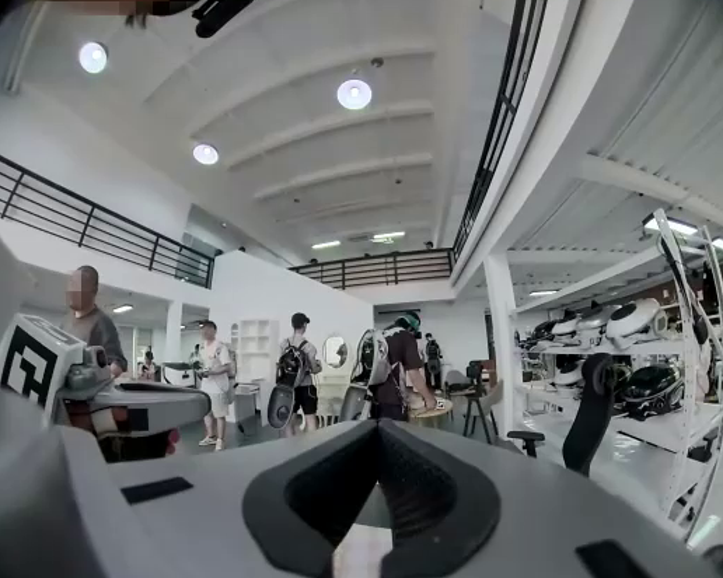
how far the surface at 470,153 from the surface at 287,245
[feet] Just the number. 22.4
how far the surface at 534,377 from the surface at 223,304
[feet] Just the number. 18.9
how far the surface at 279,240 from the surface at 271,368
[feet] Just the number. 18.1
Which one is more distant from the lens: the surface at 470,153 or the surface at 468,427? surface at 470,153
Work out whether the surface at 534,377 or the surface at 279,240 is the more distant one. surface at 279,240
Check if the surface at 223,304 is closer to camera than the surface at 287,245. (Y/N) Y.
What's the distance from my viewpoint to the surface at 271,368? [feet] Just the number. 11.8
